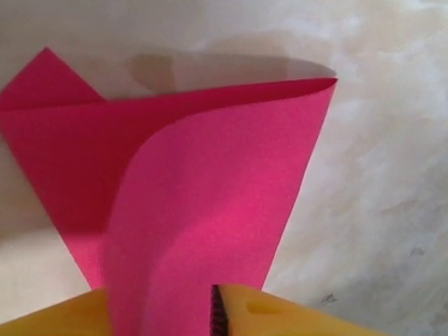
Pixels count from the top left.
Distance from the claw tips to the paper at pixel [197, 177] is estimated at 26 mm.
